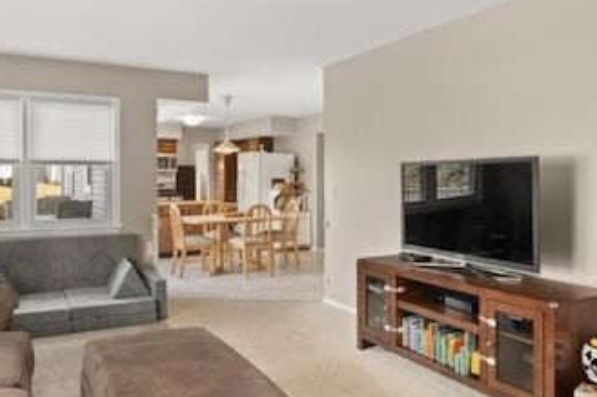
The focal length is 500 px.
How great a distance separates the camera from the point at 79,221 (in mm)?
4840

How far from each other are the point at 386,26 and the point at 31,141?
3.38m

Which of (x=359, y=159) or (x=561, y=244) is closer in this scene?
(x=561, y=244)

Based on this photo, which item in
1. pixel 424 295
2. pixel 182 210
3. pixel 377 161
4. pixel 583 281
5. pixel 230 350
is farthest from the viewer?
pixel 182 210

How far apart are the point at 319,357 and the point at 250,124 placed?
697 centimetres

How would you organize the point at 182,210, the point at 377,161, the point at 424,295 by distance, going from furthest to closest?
the point at 182,210 → the point at 377,161 → the point at 424,295

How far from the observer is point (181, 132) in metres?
10.7

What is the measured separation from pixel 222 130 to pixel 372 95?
22.3 feet

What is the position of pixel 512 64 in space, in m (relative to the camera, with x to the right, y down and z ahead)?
(1.38, -0.88, 3.42)

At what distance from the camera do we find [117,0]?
10.4ft

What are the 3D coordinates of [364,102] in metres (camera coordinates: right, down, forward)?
(0.59, -0.89, 4.72)

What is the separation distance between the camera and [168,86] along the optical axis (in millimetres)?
5220

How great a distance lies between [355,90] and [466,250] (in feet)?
6.74

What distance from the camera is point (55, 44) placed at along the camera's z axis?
4.13 metres

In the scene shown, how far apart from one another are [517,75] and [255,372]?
252 centimetres

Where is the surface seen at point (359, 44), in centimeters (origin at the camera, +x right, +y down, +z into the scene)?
(51, -135, 444)

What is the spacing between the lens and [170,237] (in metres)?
8.01

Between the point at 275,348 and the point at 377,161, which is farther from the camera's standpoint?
the point at 377,161

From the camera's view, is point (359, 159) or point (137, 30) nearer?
point (137, 30)

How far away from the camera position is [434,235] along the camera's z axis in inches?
144

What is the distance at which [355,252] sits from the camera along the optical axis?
4.86 m

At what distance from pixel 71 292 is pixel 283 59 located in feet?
9.66

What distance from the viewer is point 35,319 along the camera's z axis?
3779mm
